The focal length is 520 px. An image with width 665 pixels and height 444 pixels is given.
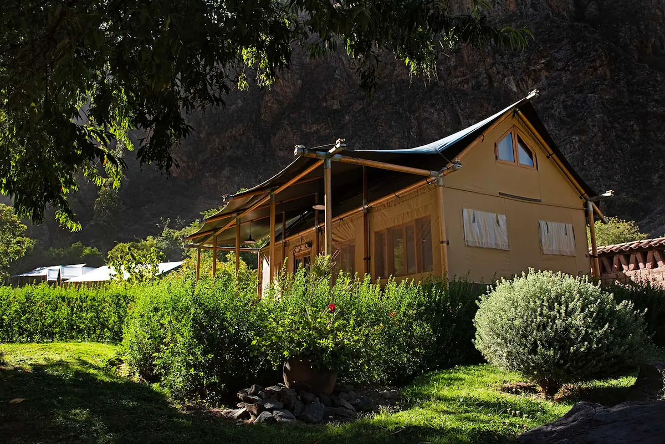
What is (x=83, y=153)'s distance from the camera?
561 centimetres

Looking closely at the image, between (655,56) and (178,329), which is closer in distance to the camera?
(178,329)

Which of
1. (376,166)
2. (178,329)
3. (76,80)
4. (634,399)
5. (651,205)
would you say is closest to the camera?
(76,80)

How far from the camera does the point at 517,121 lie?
45.1 ft

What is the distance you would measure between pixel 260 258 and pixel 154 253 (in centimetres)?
822

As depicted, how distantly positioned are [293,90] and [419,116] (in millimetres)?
15352

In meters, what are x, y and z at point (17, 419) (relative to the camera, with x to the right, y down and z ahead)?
(-3.10, 1.95, 5.09)

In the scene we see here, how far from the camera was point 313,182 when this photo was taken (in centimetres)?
1338

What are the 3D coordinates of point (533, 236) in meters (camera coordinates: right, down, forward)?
(5.11, 0.37, 13.12)

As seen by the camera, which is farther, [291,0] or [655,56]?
[655,56]

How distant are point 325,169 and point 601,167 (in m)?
33.5

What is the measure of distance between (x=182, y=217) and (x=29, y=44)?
60669 mm

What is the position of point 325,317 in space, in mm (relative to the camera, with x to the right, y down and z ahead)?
(-85, 1170, 6336)

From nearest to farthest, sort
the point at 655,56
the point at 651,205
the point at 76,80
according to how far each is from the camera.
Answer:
the point at 76,80
the point at 651,205
the point at 655,56

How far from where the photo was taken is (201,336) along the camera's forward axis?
21.0 ft

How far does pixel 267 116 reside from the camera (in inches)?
2242

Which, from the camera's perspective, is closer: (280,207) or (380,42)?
(380,42)

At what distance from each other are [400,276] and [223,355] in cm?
714

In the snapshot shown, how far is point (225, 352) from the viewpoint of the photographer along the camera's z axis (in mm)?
6418

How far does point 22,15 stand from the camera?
12.9ft

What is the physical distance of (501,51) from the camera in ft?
143

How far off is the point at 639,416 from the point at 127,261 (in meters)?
13.7

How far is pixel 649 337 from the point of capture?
21.6ft
